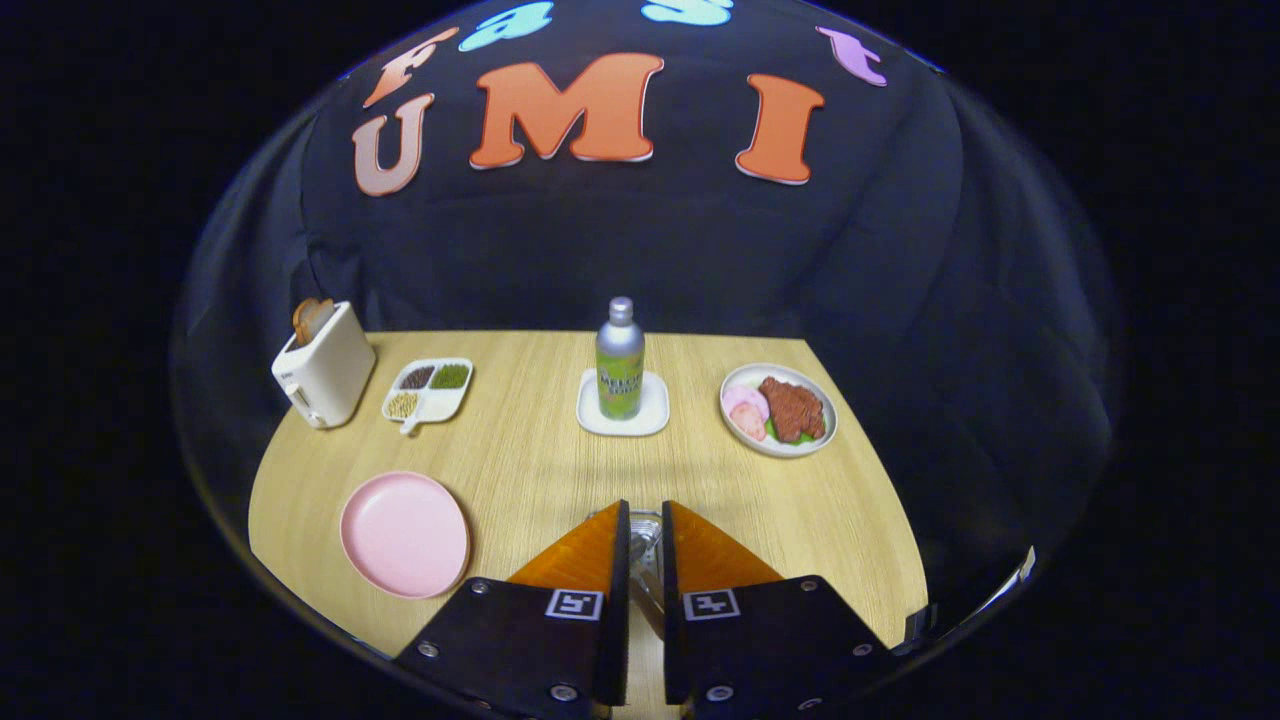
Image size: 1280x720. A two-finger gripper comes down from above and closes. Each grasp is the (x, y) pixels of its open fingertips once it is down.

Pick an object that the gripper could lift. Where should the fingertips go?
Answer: [[591, 321], [649, 331]]

